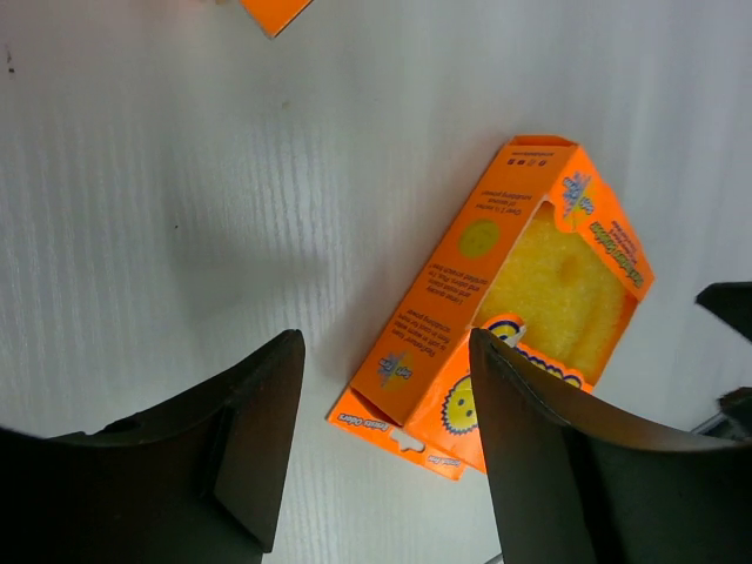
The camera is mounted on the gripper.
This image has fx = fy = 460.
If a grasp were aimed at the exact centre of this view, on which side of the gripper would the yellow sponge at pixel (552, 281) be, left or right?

right

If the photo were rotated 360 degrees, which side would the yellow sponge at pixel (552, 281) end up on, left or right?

right

